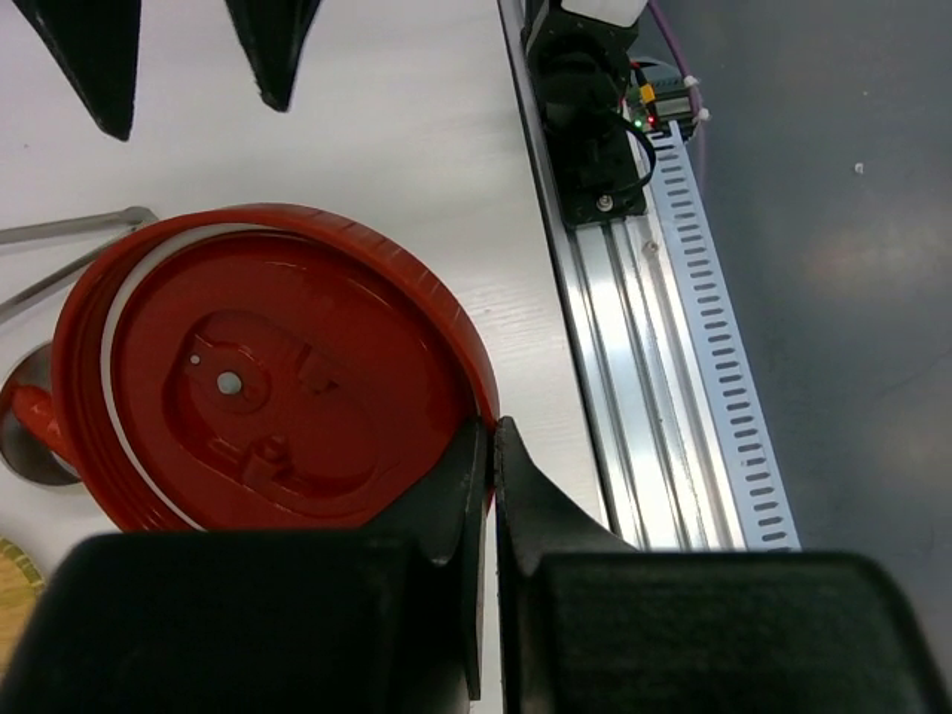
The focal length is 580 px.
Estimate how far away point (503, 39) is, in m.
0.530
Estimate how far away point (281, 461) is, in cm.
16.4
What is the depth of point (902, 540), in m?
0.425
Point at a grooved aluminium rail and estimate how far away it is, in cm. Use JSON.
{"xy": [689, 472], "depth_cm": 43.8}
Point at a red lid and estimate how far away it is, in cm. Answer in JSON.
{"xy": [265, 368], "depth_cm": 15.3}
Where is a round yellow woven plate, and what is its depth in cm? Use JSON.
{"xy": [24, 591], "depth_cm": 41.0}
